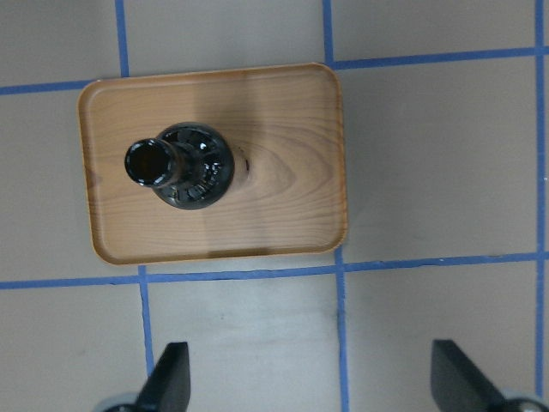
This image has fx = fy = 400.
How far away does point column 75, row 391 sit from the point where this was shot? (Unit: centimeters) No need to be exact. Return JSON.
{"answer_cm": 51}

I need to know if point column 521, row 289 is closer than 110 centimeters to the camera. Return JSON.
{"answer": true}

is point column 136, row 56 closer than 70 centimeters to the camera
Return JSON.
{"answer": true}

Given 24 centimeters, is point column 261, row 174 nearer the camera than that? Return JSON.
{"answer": false}

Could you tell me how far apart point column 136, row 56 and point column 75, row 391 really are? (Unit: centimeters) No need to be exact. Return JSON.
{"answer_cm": 43}

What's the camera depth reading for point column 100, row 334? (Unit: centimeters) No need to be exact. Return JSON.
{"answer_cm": 50}

